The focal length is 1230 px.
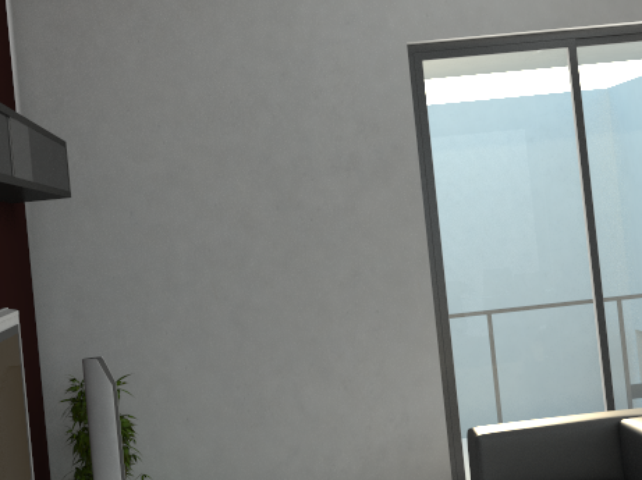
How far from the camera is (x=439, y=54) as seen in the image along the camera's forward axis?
7214mm

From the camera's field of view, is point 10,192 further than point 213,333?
No

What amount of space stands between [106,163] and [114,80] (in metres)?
0.48

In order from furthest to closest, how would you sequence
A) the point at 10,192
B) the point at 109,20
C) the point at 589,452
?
the point at 109,20, the point at 589,452, the point at 10,192

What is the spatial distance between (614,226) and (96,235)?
303 cm

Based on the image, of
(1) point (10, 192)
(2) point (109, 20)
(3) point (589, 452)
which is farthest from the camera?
(2) point (109, 20)

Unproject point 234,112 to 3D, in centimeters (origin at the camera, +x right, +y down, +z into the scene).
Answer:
(-49, -73, 701)

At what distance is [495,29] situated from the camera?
7142mm

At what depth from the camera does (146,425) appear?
699 centimetres

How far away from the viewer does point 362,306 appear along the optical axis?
709cm

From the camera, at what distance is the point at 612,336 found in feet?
24.1

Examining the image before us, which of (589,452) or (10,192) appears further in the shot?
(589,452)

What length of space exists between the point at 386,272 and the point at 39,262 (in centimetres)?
196

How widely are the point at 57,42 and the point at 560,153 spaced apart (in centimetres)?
299

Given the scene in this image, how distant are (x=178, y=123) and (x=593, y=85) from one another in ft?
8.09

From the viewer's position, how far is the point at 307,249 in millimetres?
7058

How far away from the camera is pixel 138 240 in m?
6.98

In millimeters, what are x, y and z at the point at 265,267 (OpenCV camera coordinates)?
(-317, 157, 7038)

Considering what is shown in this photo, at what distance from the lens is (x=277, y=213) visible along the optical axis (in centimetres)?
704

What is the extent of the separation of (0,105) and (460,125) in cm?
337

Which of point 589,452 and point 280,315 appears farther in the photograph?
point 280,315

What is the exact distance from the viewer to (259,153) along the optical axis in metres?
7.03

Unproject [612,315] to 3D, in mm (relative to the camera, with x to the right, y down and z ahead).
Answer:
(1718, 441, 7344)
